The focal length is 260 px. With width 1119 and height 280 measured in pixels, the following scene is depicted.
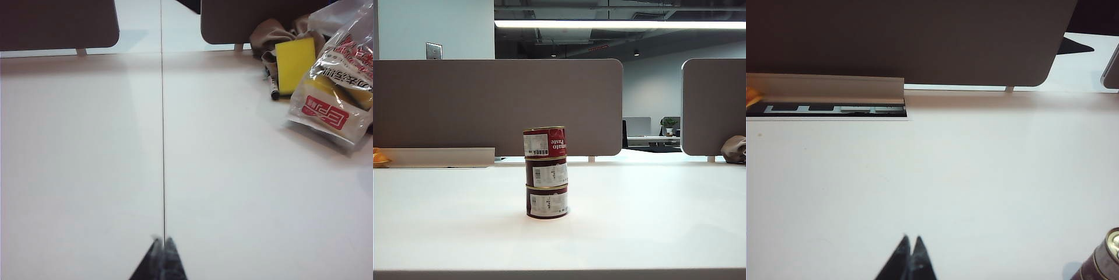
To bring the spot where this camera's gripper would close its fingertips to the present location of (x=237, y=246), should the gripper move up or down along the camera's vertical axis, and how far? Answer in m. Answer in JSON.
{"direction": "down", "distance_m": 0.077}

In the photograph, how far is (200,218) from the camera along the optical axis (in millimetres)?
308

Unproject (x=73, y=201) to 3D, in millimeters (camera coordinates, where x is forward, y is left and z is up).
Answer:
(328, 144, -77)

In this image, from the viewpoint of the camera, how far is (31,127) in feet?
1.462

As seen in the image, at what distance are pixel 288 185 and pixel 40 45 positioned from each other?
2.058 ft

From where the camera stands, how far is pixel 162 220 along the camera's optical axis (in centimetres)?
30.7

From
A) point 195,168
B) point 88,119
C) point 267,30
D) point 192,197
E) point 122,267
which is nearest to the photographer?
point 122,267

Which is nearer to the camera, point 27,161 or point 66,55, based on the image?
point 27,161

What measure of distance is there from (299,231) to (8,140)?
43.7cm

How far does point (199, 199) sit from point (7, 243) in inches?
8.51

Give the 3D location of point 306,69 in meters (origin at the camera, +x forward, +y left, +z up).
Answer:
(0.497, -0.218, 0.131)

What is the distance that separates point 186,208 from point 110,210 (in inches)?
3.57

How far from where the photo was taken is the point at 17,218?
0.309 meters

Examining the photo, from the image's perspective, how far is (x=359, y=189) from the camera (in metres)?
0.343

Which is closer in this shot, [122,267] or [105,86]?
[122,267]

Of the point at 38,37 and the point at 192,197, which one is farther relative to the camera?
the point at 38,37

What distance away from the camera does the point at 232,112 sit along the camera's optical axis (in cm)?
48.1

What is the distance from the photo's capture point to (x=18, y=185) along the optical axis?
1.144ft

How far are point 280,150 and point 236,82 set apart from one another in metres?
0.222

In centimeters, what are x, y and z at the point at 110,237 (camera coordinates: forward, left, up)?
(29.0, 8.7, -10.7)

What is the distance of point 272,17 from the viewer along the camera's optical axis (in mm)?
633

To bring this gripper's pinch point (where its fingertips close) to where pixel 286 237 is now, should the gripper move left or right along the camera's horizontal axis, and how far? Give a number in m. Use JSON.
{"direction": "right", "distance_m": 0.114}

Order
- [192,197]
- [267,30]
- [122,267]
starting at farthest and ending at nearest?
1. [267,30]
2. [192,197]
3. [122,267]

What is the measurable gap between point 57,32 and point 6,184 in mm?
410

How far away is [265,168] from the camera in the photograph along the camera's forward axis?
371 mm

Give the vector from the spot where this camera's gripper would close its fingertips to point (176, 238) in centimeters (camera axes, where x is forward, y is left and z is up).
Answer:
(19.4, 0.5, -7.1)

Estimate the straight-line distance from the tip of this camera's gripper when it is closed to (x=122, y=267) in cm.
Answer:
20.1
